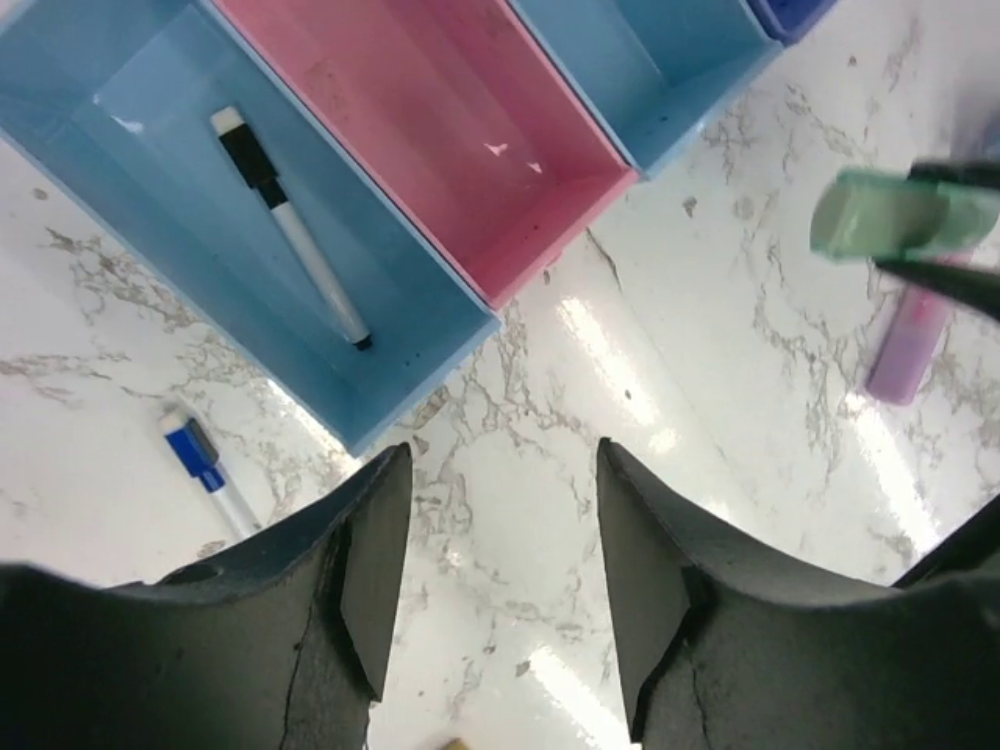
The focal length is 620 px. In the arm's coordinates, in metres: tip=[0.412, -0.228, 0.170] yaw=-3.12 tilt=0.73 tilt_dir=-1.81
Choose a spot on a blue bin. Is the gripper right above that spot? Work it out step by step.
Blue bin: pixel (361, 236)
Going straight down, the gripper lands at: (435, 359)
Gap right in the picture ≈ -0.033 m
Gap up in the picture ≈ 0.059 m
Picture right, in the arm's axes = (cos(yaw), sin(yaw)) = (cos(-3.12), sin(-3.12)) = (-1.000, -0.022)
Picture up, in the arm's axes = (-sin(yaw), cos(yaw)) = (0.022, -1.000)
Move = gap right × picture right + gap up × picture up = -0.033 × (-1.000, -0.022) + 0.059 × (0.022, -1.000) = (0.034, -0.058) m
New position = tip + move = (0.412, -0.228) + (0.034, -0.058) = (0.446, -0.286) m
Distance to move = √(0.034² + (-0.058)²) = 0.067 m
Lined up (within 0.02 m)? 0.067 ≥ 0.02, so no
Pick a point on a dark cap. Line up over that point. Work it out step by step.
Dark cap: pixel (247, 155)
Going straight down, the gripper lands at: (435, 359)
Gap right in the picture ≈ -0.076 m
Gap up in the picture ≈ 0.091 m
Picture right, in the arm's axes = (cos(yaw), sin(yaw)) = (cos(-3.12), sin(-3.12)) = (-1.000, -0.022)
Picture up, in the arm's axes = (-sin(yaw), cos(yaw)) = (0.022, -1.000)
Move = gap right × picture right + gap up × picture up = -0.076 × (-1.000, -0.022) + 0.091 × (0.022, -1.000) = (0.078, -0.089) m
New position = tip + move = (0.412, -0.228) + (0.078, -0.089) = (0.490, -0.317) m
Distance to move = √(0.078² + (-0.089)²) = 0.118 m
Lined up to begin with (within 0.02 m)? 0.118 ≥ 0.02, so no
